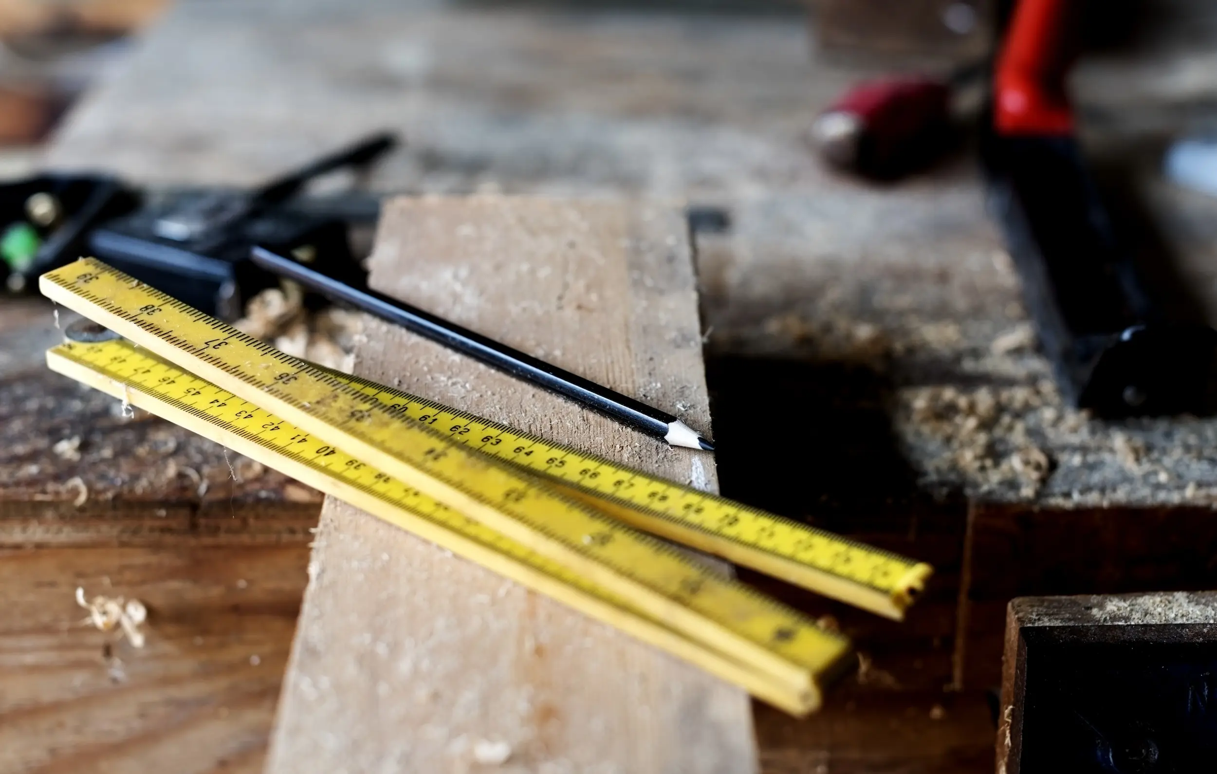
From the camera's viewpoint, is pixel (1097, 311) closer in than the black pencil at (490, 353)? no
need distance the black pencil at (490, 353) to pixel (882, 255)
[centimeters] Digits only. 22.2
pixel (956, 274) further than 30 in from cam no
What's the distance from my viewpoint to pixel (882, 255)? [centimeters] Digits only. 64.6
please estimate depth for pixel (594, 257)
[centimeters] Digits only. 52.5
